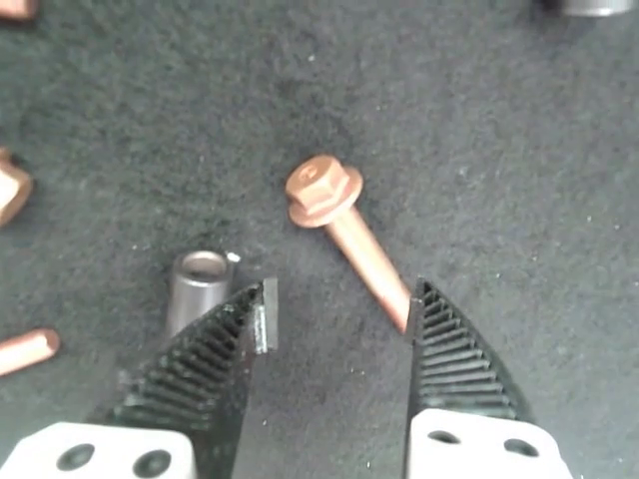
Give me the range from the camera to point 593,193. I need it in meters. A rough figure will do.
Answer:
It's 0.13 m away.
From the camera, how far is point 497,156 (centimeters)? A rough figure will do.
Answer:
Roughly 13 cm.
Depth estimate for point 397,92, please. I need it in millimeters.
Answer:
117 mm, roughly.
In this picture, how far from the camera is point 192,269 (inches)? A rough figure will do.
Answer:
Approximately 5 in.
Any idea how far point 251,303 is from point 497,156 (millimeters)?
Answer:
I'd say 79 mm.
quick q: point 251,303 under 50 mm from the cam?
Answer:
No.
